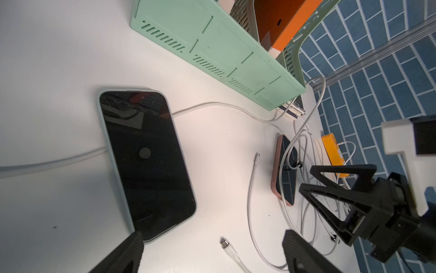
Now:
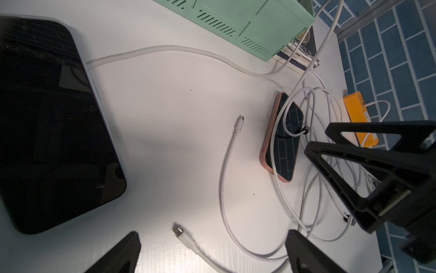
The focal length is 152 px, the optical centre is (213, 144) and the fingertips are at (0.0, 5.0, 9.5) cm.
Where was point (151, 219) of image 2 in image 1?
[208, 235]
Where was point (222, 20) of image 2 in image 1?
[245, 85]
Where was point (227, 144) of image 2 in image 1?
[250, 175]
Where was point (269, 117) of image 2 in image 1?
[275, 153]
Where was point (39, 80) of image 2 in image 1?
[150, 130]
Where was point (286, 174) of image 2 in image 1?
[290, 198]
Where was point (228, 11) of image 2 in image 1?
[251, 80]
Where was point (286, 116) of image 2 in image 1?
[289, 155]
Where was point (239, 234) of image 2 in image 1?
[262, 248]
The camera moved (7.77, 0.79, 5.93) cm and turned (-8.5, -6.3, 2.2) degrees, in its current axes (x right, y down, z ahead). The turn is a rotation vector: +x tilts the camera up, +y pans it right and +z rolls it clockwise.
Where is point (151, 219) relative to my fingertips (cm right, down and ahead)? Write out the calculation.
Same point in image 1: (208, 235)
Lens distortion: small
Corrected for the turn = (208, 235) rotated by (8.5, 6.3, -2.2) degrees = (227, 207)
Disparity in x = 227 - 151 = 76 px
Pixels from centre = 227 - 213 = 14 px
Depth = (focal length · move right - pixels from centre · move ahead) / disparity = (152 · 7.77 - 14 · 5.93) / 76 = (1181.04 - 83.02) / 76 = 1098.02 / 76 = 14.4 cm
Right of the camera ≈ -5.9 cm
Down from the camera ≈ 6.7 cm
From the fingertips = (right, down, depth) - fingertips = (-5.9, 6.7, 14.4) - (0.0, 5.0, 9.5) = (-5.9, 1.7, 4.9) cm
If I closed now, would that point be between the fingertips? no
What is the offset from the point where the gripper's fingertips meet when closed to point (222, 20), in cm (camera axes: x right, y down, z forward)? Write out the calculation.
Same point in image 1: (245, 85)
Lens distortion: small
Corrected for the turn = (245, 85) rotated by (8.5, 6.3, -2.2) degrees = (263, 53)
Disparity in x = 263 - 222 = 41 px
Pixels from centre = 263 - 213 = 50 px
Depth = (focal length · move right - pixels from centre · move ahead) / disparity = (152 · 7.77 - 50 · 5.93) / 41 = (1181.04 - 296.5) / 41 = 884.54 / 41 = 21.6 cm
Right of the camera ≈ 1.2 cm
Down from the camera ≈ -16.5 cm
From the fingertips = (right, down, depth) - fingertips = (1.2, -16.5, 21.6) - (0.0, 5.0, 9.5) = (1.2, -21.5, 12.1) cm
If I closed now, would that point be between the fingertips? no
